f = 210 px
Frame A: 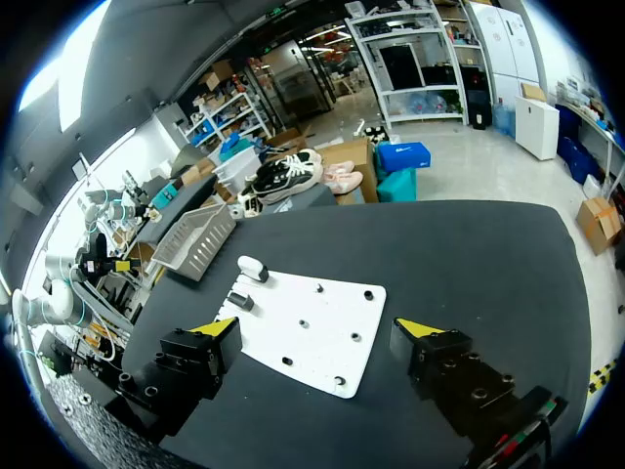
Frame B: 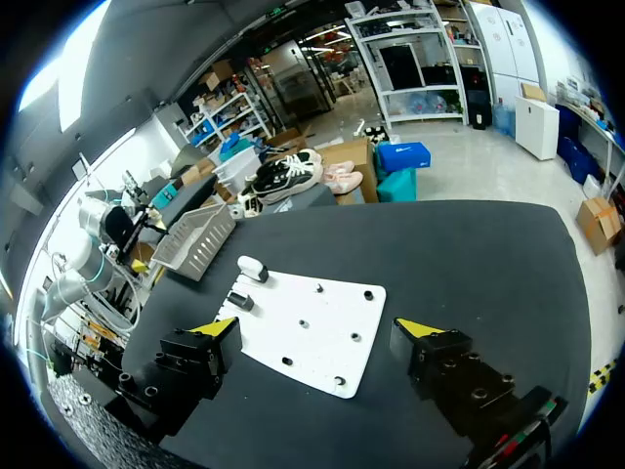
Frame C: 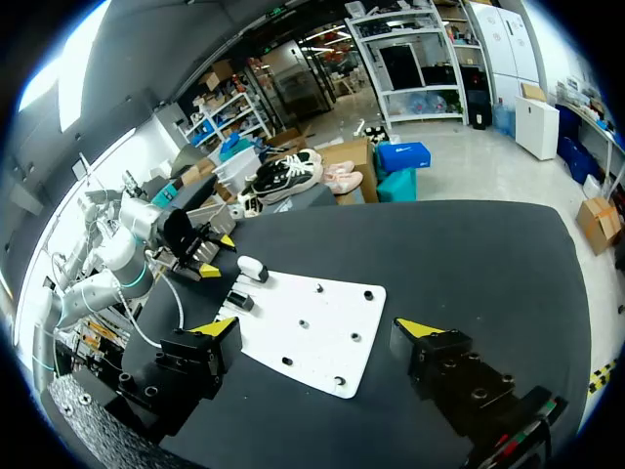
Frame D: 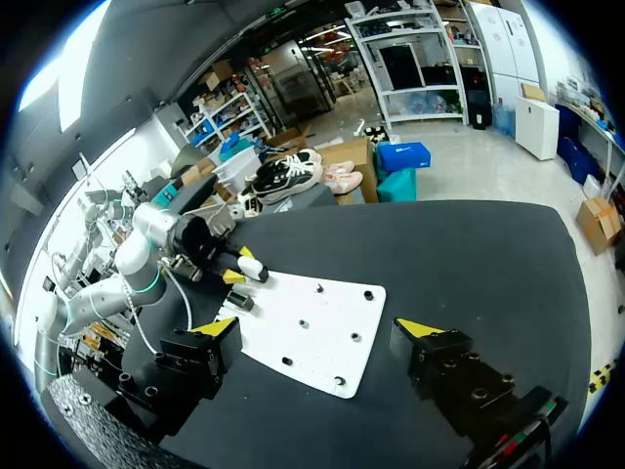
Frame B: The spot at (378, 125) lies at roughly two hundred sixty-five centimetres from the camera.
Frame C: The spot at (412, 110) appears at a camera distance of two hundred twenty-six centimetres.
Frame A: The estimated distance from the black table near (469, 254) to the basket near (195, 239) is fifty-nine centimetres.
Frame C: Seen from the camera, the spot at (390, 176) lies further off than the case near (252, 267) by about eighty-five centimetres.
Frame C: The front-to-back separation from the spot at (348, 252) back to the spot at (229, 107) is two hundred sixty-eight centimetres.
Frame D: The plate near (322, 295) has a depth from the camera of thirty-one centimetres.
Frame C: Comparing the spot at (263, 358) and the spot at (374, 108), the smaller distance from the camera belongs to the spot at (263, 358).
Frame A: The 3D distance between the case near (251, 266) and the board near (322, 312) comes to fifteen centimetres.
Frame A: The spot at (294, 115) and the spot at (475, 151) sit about three hundred forty-five centimetres from each other.
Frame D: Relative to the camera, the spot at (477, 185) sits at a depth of one hundred twenty-four centimetres.
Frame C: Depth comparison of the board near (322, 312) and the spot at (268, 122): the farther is the spot at (268, 122).
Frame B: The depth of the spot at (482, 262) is twenty-three centimetres.
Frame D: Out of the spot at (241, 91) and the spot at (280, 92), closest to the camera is the spot at (241, 91).
